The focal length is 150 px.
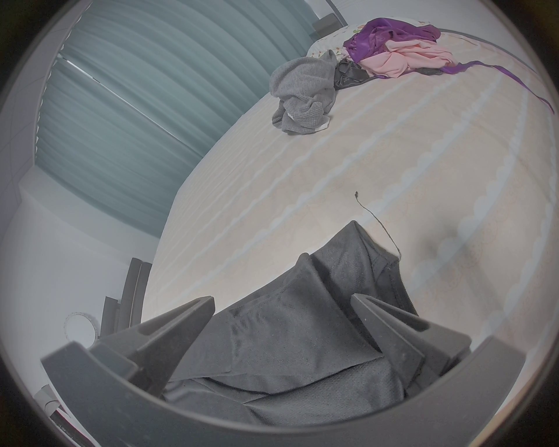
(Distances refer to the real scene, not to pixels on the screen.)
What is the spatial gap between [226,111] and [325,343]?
1.59 m

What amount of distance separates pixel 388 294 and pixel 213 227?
35.5cm

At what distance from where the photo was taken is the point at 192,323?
0.06 meters

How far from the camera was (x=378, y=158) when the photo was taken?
0.16 meters

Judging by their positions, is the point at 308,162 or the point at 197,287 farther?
the point at 197,287

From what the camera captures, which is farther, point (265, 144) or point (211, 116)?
point (211, 116)

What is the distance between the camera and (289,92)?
9.28 inches

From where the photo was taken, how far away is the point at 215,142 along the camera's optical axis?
1314mm

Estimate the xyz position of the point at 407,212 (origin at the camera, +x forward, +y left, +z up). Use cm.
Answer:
(11.6, -12.0, 1.1)

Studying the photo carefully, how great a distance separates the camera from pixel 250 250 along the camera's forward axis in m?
0.23

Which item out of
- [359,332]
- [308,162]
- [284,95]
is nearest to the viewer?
[359,332]

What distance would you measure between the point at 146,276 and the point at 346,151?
254.7 cm

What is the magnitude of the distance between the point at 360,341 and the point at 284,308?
7.6cm

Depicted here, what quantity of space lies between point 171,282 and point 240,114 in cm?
141.2

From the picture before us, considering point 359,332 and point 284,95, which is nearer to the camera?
point 359,332

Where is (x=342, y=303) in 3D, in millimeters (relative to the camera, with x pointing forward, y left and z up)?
(108, -51, -64)

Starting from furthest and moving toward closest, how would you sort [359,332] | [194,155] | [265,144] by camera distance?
[194,155] > [265,144] > [359,332]

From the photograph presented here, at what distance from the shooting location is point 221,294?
0.23 meters

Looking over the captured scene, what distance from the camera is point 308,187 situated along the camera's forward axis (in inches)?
8.21

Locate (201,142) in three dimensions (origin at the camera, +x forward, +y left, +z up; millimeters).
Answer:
(1271, 763, 794)

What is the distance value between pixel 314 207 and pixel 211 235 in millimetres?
255

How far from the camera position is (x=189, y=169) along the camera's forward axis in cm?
143.4

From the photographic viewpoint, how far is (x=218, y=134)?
49.56 inches
